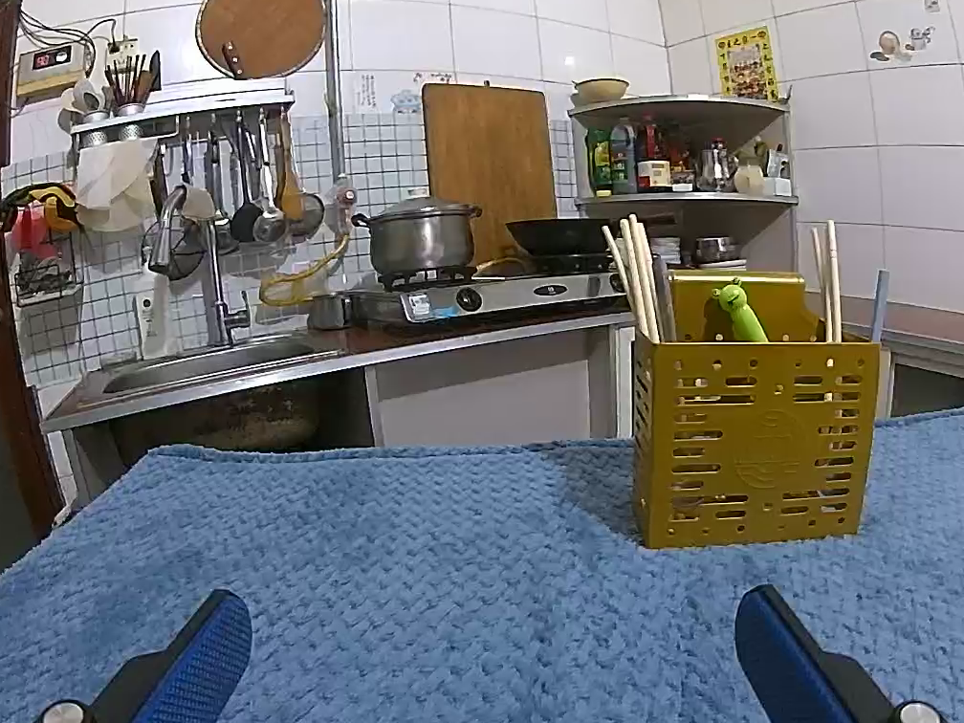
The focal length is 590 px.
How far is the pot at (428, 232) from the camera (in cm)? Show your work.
Physical size ≈ 23.6 cm
Edge pixels: (370, 245), (472, 228)
Size in the image = sqrt((472 - 370)^2 + (245 - 228)^2) = 103 px
Depth = focal length * physical size / size in the image = 590 * 23.6 / 103 = 135.2 cm
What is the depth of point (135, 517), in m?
0.42
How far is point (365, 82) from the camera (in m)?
1.45
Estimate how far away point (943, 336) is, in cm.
93.5
